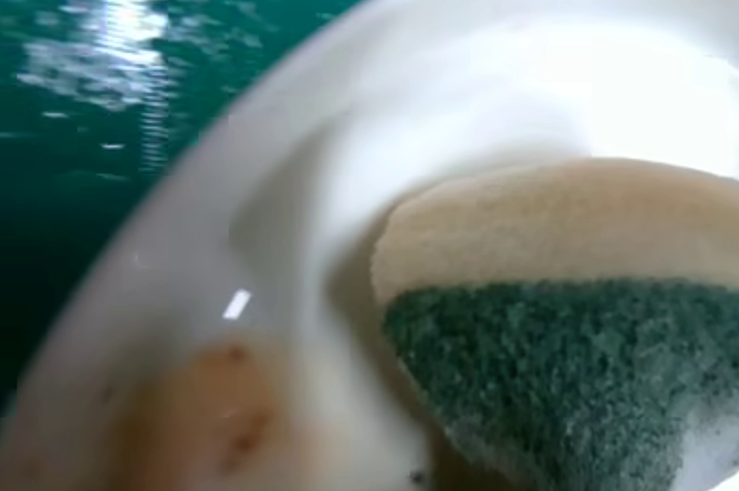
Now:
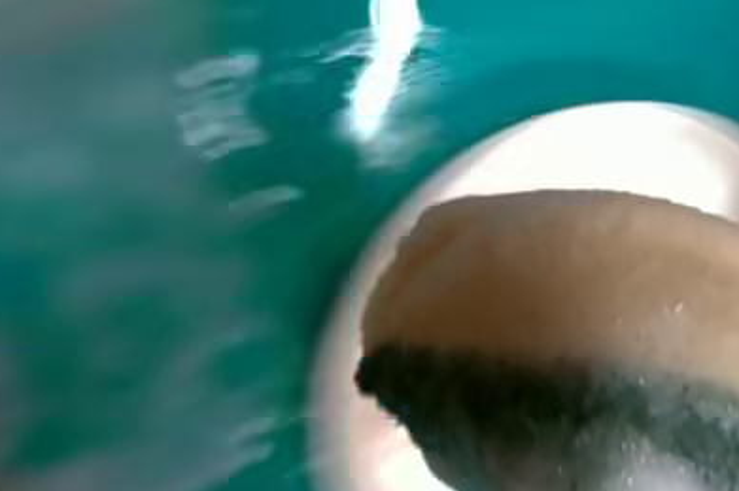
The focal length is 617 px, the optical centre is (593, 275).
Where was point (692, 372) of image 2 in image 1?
moved
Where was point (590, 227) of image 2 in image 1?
moved
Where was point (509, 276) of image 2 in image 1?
moved
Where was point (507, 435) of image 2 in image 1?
moved
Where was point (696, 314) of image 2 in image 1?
moved
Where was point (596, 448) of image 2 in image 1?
moved
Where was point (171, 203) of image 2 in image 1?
out of view
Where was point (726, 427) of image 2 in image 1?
moved
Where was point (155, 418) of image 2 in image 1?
out of view
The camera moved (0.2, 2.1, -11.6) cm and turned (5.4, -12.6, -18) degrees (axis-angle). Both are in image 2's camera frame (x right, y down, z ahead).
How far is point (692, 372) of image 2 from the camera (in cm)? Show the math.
Match in image 1: it moved, so can't triangulate
Depth ≈ 7.3 cm
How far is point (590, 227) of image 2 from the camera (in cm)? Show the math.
Match in image 1: it moved, so can't triangulate
Depth ≈ 7.7 cm
